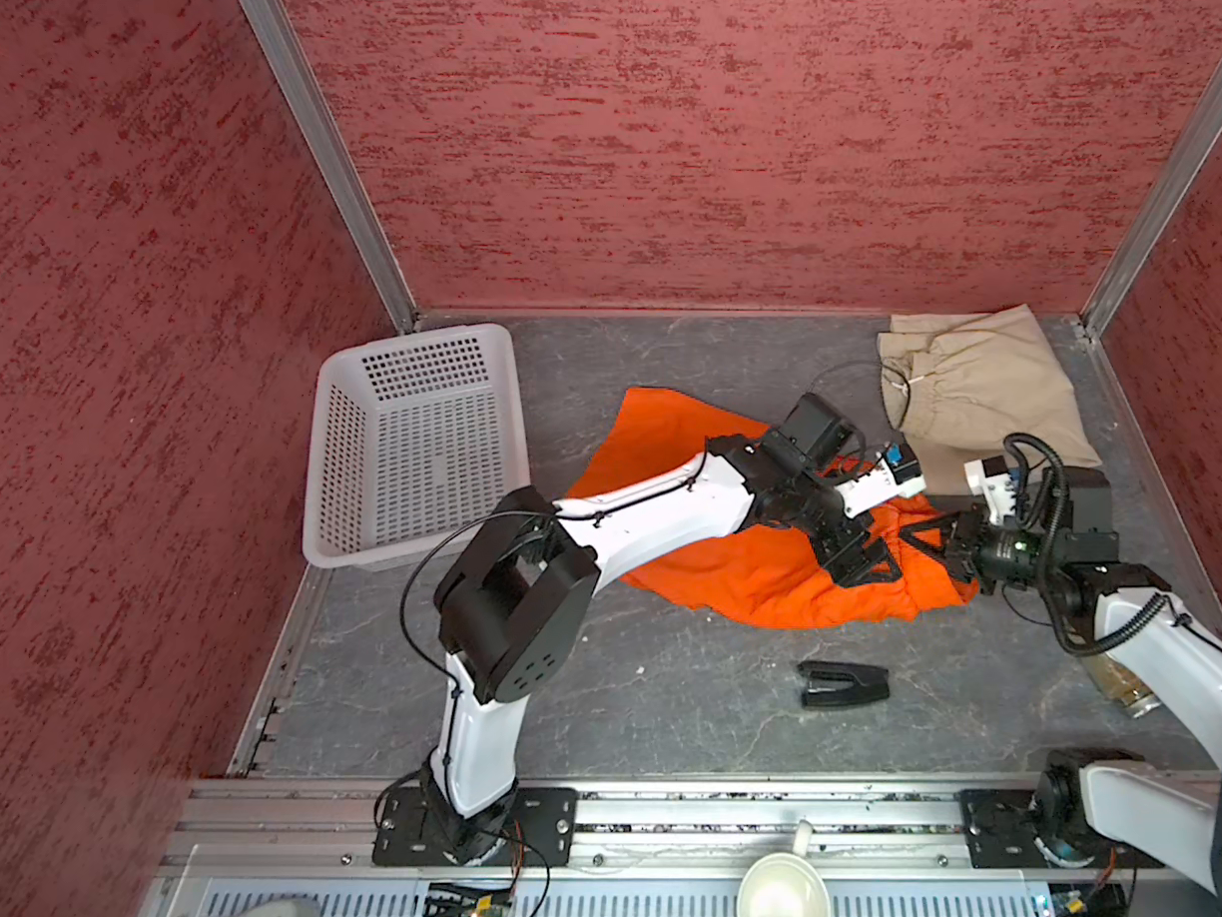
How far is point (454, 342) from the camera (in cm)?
107.2
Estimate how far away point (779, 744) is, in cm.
80.9
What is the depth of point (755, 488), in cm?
62.5
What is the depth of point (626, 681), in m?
0.852
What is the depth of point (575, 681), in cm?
85.4
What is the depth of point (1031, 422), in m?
1.081
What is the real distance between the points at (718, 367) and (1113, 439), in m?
0.613
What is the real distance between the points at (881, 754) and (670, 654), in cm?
26.3
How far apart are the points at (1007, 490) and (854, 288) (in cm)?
51.2
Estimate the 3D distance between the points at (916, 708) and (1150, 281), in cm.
76.3
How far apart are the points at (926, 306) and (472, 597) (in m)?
0.962
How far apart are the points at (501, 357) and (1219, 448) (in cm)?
100.6
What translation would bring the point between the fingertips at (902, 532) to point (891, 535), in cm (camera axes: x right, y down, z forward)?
-1.4, 0.3, -0.3
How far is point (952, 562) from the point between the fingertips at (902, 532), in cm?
9.1
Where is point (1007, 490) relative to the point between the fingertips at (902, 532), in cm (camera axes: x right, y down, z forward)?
11.1, -5.4, -3.2
